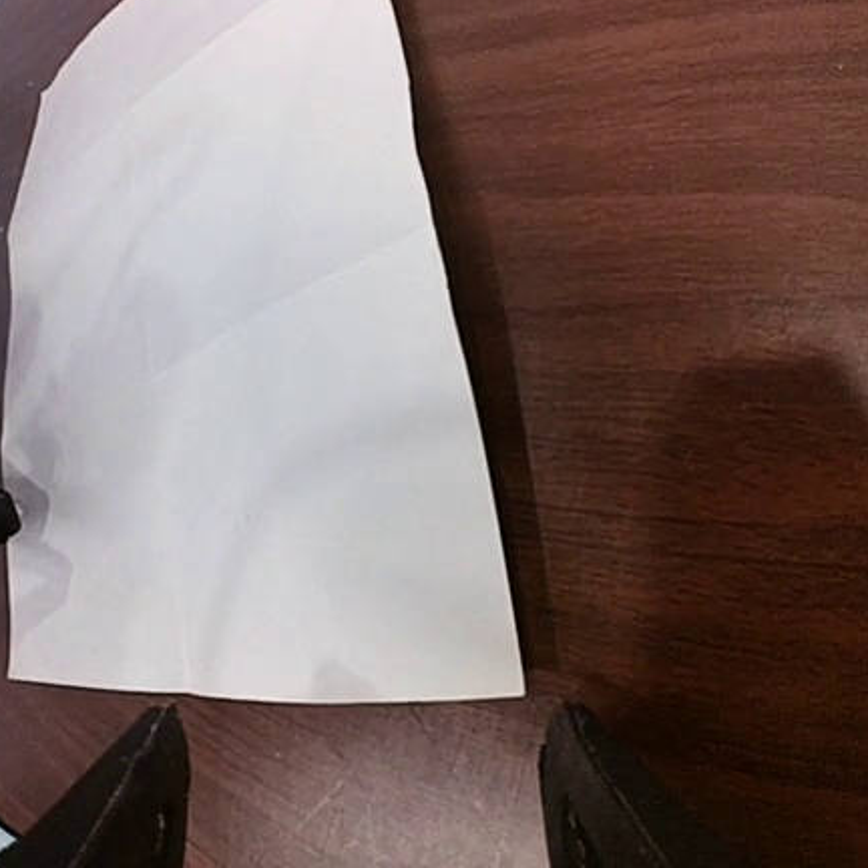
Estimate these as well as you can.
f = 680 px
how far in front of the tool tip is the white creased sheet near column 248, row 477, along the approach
2.7 in
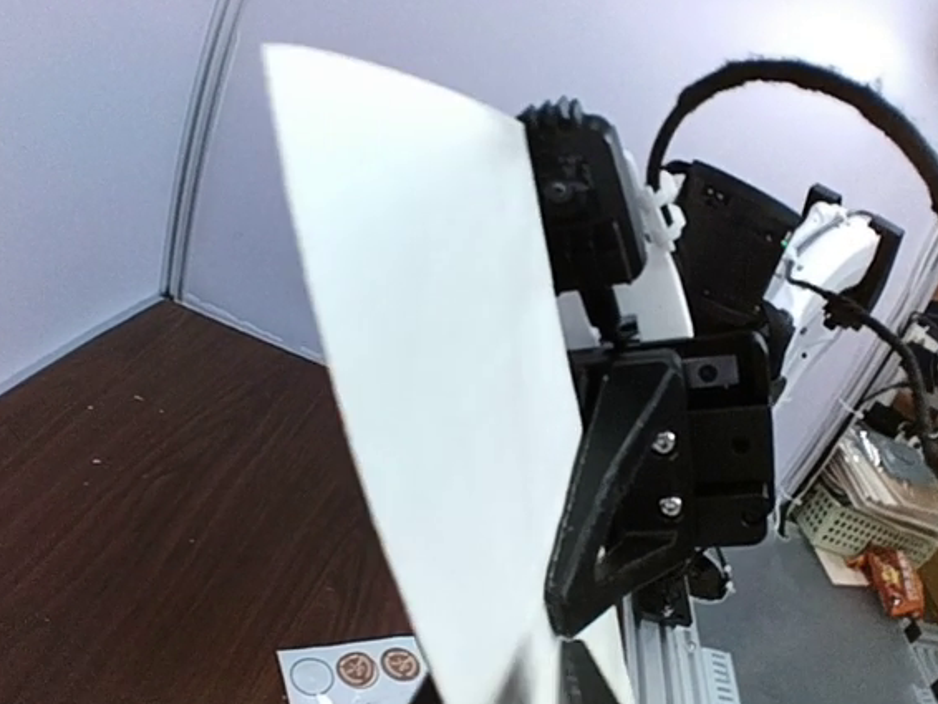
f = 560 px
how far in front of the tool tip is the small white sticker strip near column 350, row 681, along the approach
6.7 in
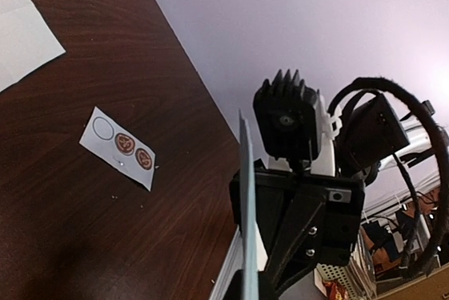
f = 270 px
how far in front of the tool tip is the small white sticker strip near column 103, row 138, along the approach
8.1 in
